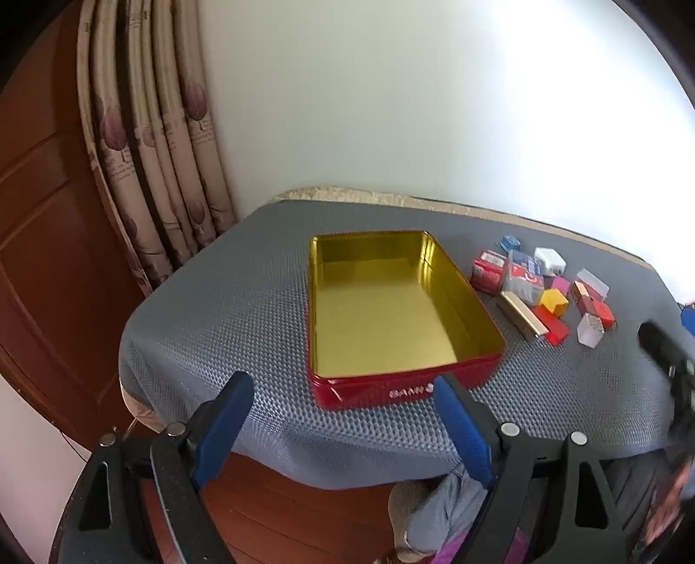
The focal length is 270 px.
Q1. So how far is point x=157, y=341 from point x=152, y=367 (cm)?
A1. 6.4 centimetres

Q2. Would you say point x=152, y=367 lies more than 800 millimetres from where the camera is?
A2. no

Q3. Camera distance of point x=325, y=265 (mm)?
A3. 410 millimetres

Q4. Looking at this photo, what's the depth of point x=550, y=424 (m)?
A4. 0.175 metres

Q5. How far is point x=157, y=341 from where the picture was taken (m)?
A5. 0.323 metres

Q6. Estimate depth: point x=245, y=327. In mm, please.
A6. 328 millimetres

